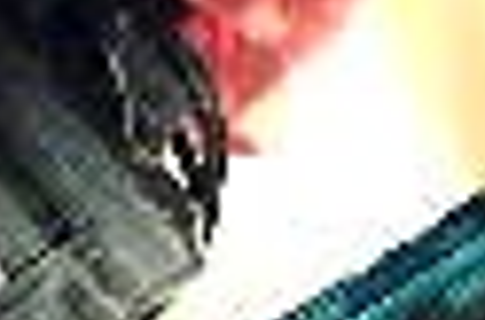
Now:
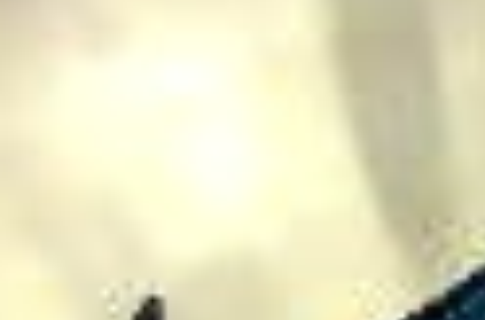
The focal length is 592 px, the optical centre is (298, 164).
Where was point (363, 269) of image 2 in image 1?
[428, 135]
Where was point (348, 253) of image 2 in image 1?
[410, 113]
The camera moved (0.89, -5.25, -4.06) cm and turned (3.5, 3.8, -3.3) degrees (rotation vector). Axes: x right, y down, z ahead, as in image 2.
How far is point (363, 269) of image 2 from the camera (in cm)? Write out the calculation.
In image 1: (428, 135)
Lens distortion: small
With the camera's turn undone = (428, 135) rotated by (-3.5, -3.8, 3.3) degrees = (388, 178)
Parallax in y = 178 - 269 = -91 px
Pixels from centre = 178 - 164 = 14 px
Depth = (focal length * move down - pixels from centre * move ahead) / parallax = (592 * (-5.25) - 14 * (-4.06)) / (-91) = (-3108 - (-56.84)) / (-91) = -3051.16 / (-91) = 33.5 cm
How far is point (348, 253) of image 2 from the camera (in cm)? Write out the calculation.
In image 1: (410, 113)
Lens distortion: small
With the camera's turn undone = (410, 113) rotated by (-3.5, -3.8, 3.3) degrees = (371, 155)
Parallax in y = 155 - 253 = -98 px
Pixels from centre = 155 - 164 = -9 px
Depth = (focal length * move down - pixels from centre * move ahead) / parallax = (592 * (-5.25) - (-9) * (-4.06)) / (-98) = (-3108 - 36.54) / (-98) = -3144.54 / (-98) = 32.1 cm
